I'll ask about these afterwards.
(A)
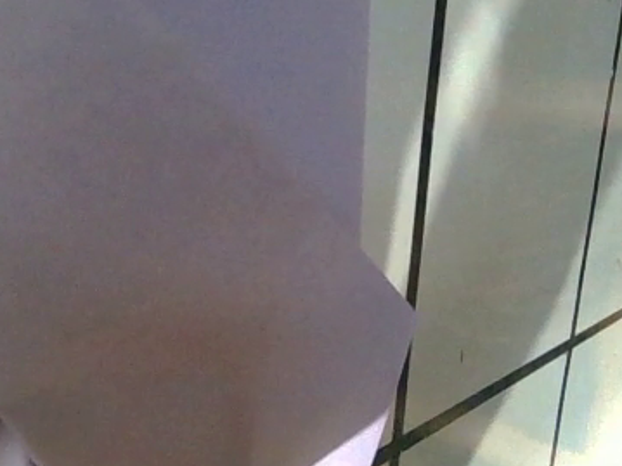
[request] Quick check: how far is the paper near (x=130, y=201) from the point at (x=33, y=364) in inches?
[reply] 0.8
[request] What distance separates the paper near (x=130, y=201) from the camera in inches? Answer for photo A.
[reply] 2.8
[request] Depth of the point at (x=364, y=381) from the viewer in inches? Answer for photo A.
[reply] 4.5
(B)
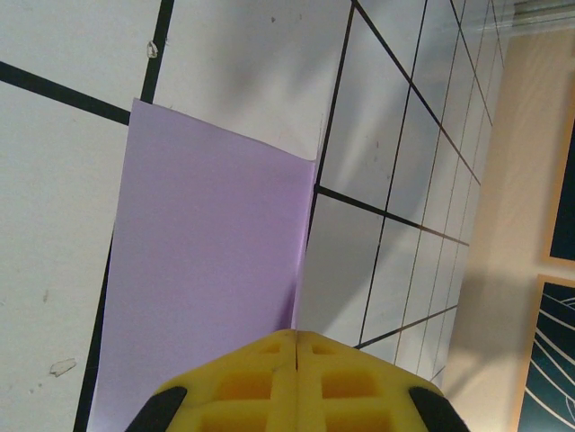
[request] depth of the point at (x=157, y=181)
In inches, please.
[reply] 4.3
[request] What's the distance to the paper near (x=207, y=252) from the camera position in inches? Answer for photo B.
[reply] 5.1
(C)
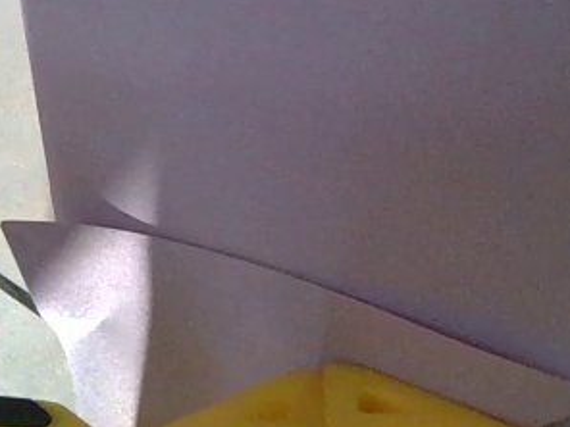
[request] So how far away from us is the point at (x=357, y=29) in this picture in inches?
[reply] 3.0
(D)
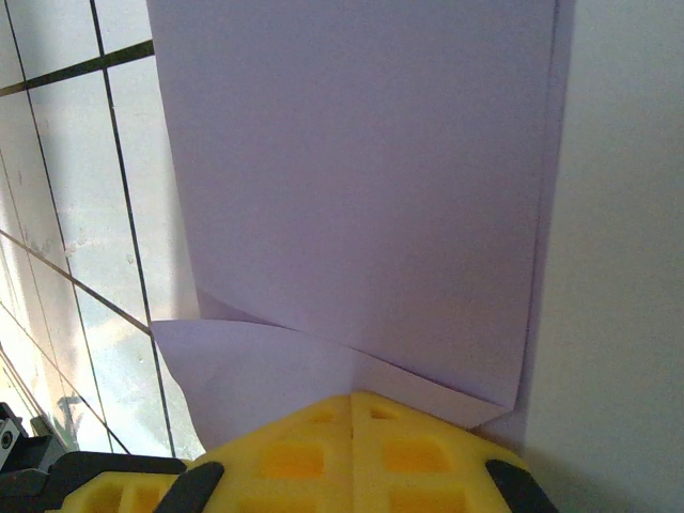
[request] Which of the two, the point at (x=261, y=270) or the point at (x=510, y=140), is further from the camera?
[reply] point at (x=261, y=270)
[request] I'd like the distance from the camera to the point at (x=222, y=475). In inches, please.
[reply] 2.4
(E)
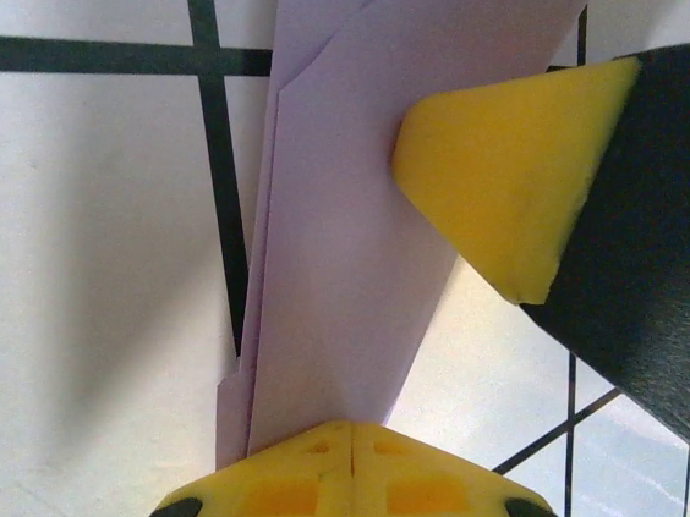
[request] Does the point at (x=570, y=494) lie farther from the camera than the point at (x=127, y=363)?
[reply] yes
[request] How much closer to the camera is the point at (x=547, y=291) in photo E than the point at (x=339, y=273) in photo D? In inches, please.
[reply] 0.8
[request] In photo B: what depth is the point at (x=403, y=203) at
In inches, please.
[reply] 11.5
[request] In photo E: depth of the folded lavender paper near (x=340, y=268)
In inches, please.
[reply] 3.5
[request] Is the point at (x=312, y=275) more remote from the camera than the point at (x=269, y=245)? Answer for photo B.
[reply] yes
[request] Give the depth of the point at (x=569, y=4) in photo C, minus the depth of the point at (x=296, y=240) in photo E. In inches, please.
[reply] -0.8
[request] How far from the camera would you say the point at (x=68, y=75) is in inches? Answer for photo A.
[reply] 2.5
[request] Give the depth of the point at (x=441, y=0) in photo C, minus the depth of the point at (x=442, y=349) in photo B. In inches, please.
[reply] -18.4
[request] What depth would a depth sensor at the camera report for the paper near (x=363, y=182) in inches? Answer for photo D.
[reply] 3.0
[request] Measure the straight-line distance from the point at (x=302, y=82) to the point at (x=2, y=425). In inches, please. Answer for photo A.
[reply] 2.3
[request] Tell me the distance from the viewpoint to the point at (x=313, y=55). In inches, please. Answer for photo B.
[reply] 6.4
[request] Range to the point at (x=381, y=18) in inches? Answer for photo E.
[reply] 3.3
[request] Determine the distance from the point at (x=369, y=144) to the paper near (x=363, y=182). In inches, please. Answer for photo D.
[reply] 0.3
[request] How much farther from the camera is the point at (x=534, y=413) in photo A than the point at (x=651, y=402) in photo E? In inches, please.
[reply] 5.3
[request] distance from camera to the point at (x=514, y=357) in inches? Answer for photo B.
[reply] 22.9
